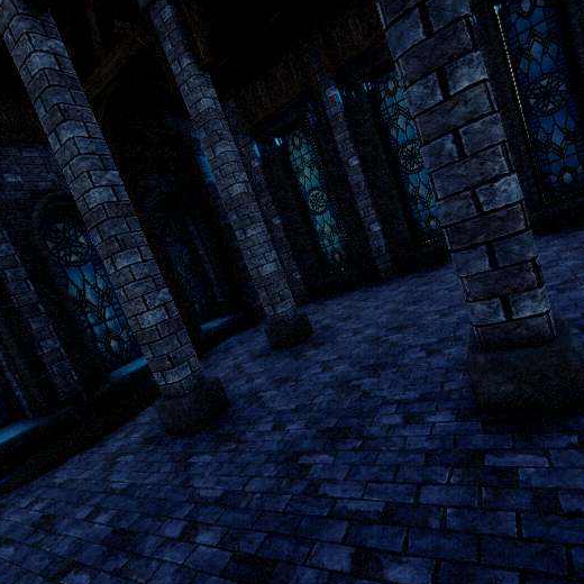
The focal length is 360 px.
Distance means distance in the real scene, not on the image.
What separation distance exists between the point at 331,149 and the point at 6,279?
887cm

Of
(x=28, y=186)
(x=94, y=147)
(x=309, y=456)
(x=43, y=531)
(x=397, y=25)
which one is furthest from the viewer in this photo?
(x=28, y=186)

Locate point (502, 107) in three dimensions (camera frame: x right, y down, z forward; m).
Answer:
(4.91, -4.29, 9.09)

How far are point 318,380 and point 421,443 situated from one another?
87.3 inches

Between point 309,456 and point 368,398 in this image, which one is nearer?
point 309,456

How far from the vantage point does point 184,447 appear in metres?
4.29

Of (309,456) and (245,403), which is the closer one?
(309,456)

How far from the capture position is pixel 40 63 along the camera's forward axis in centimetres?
426

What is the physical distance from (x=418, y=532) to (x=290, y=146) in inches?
454

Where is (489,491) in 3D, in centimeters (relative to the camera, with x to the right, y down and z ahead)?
(120, 122, 217)

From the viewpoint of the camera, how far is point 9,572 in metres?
2.96

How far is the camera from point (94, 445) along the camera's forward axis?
5583mm

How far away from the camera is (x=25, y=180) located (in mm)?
7258

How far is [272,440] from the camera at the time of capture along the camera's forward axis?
371 centimetres

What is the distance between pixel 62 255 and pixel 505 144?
8424 mm

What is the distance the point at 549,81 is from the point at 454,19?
8434 mm

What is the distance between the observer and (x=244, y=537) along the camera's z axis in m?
2.45

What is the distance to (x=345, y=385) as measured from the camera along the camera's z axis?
4.46 meters

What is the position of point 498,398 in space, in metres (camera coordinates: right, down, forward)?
(1.60, 0.84, 2.83)

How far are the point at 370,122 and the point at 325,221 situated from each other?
3.04m

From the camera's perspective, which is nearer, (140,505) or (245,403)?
(140,505)

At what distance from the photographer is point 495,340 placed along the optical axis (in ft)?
9.30

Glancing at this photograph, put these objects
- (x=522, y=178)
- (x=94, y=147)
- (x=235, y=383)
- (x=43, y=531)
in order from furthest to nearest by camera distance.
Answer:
(x=522, y=178)
(x=235, y=383)
(x=94, y=147)
(x=43, y=531)
